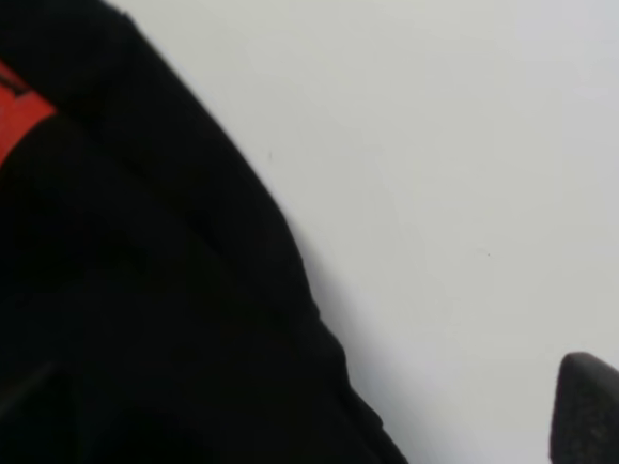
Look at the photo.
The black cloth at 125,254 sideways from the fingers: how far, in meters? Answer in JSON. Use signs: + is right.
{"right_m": -0.050}
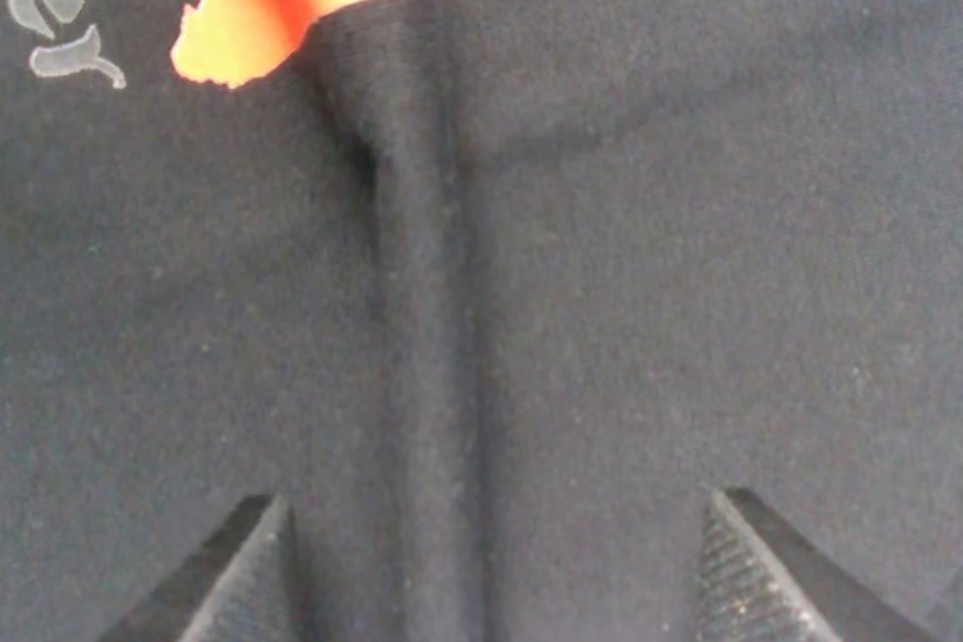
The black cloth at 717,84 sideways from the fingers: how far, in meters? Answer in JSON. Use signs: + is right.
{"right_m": 0.030}
